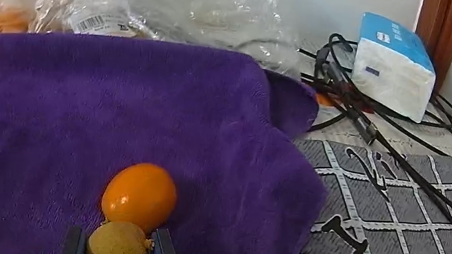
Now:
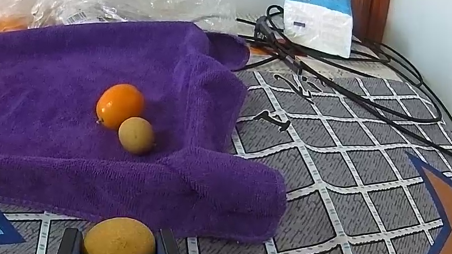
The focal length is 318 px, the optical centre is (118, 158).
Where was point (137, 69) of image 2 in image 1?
[166, 115]
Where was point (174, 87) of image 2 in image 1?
[218, 158]
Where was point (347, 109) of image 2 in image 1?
[421, 208]
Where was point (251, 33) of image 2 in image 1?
[311, 69]
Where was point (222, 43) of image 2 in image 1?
[284, 89]
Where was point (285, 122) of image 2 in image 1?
[361, 241]
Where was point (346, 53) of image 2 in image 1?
[419, 117]
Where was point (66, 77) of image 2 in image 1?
[66, 114]
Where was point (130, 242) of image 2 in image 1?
moved
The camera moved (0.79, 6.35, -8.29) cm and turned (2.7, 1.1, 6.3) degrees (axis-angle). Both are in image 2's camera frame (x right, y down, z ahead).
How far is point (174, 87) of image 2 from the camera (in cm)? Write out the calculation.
Same point in image 1: (218, 158)
Lens distortion: small
Corrected for the turn = (218, 158) rotated by (-2.7, -1.1, -6.3) degrees = (212, 162)
Shift in y = 162 − 87 = 75 px
Pixels from centre = 162 − 158 = 4 px
Depth = (focal length × move down − pixels from centre × move ahead) ÷ shift = (318 × 6.35 − 4 × (-8.29)) ÷ 75 = (2019.3 − (-33.16)) ÷ 75 = 2052.46 ÷ 75 = 27.4 cm
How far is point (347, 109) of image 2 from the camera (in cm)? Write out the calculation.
Same point in image 1: (421, 208)
Lens distortion: too large to triangulate
Estimated depth ≈ 23.3 cm
